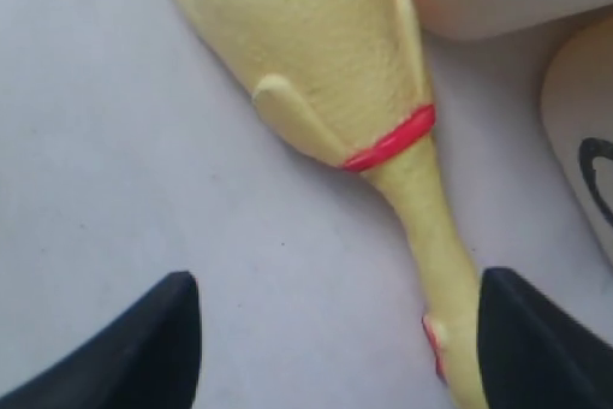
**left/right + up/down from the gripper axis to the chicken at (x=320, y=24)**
It's 0.6 cm to the left and 4.0 cm up in the gripper's frame.

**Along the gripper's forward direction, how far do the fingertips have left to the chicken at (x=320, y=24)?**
About 12.5 cm along the axis.

